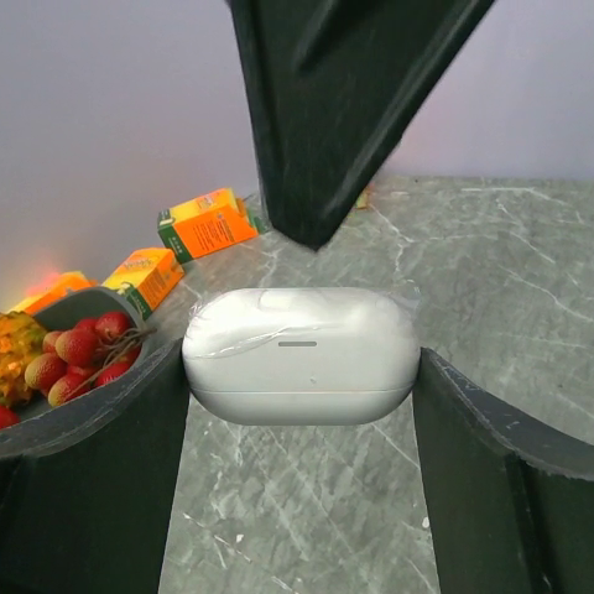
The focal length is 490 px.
1. Ignore everything else; how wide is the closed white charging case at [300, 355]?
1: 8.0 cm
2: 3.8 cm
2: 3.8 cm
2. Camera-to-closed white charging case at [300, 355] range?
1: 6.7 cm
2: 12.7 cm
2: 12.7 cm
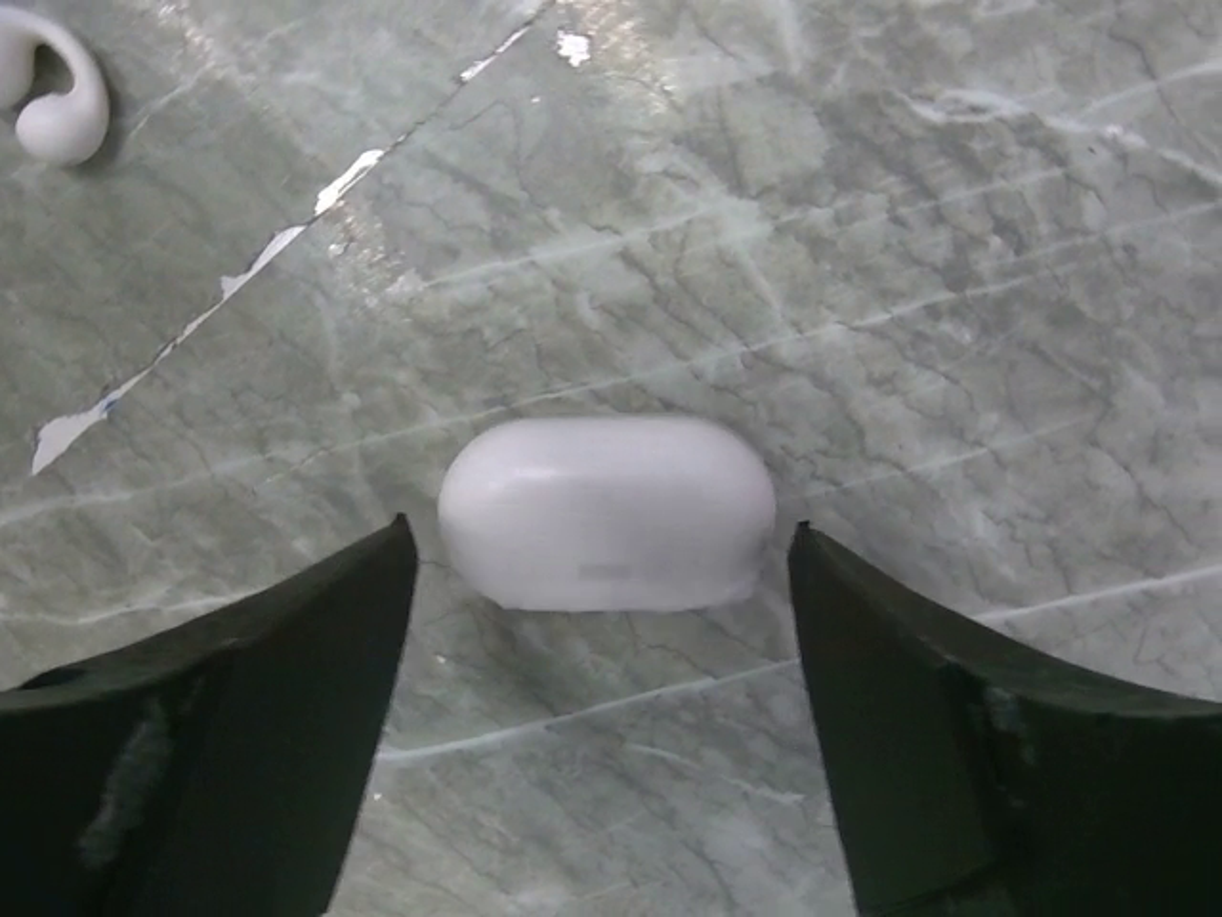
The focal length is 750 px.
3. Ignore everything else; how wide is the white charging case at [608, 499]?
1: 3.9 cm
2: 2.2 cm
1: 3.9 cm
4. Camera-to-white charging case at [608, 499] range?
1: 10.1 cm
2: 14.3 cm
2: 14.3 cm
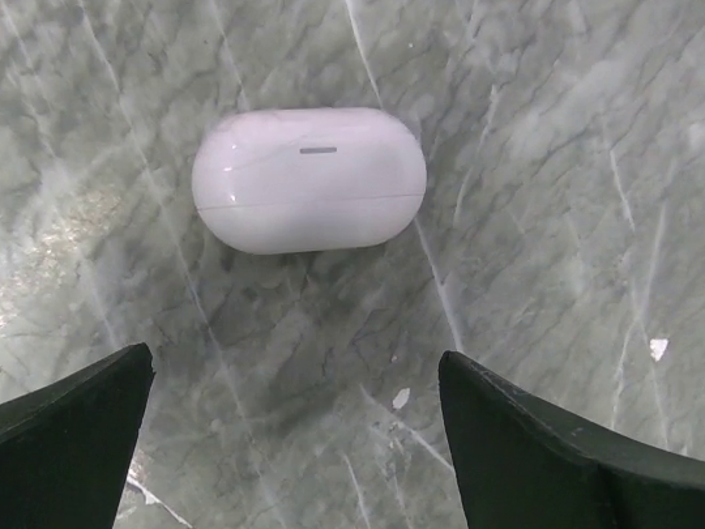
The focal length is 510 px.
5. Ignore everything else; how wide is the charging case at [310, 179]?
1: 3.9 cm
2: 1.1 cm
3: 2.1 cm
4: 0.6 cm
1: 3.9 cm
6. Camera-to-charging case at [310, 179] range?
1: 8.1 cm
2: 13.8 cm
2: 13.8 cm
